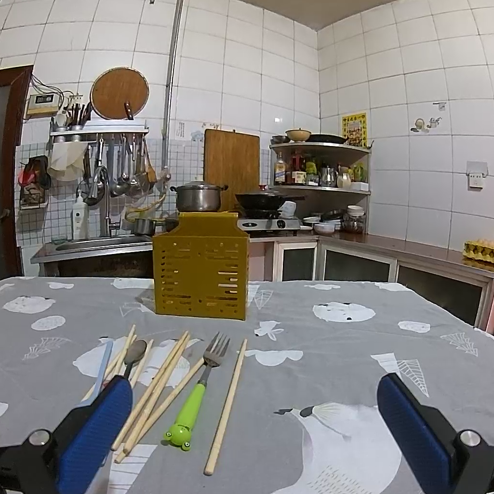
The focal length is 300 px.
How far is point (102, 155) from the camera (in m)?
1.418
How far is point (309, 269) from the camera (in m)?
1.773
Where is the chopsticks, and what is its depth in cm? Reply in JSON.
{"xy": [227, 406], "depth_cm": 25.4}
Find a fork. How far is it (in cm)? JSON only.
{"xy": [214, 350], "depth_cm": 36.1}
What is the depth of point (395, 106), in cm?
163.7
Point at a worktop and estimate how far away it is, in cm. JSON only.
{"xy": [348, 319], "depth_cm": 47.1}
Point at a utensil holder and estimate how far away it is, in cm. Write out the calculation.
Location: (200, 280)
Opposite edges: (153, 266), (248, 266)
Span in the image = 248 - 153 = 95 px
Real span ~ 15.4 cm
Depth = focal length * real span / span in the image = 300 * 15.4 / 95 = 48.6 cm
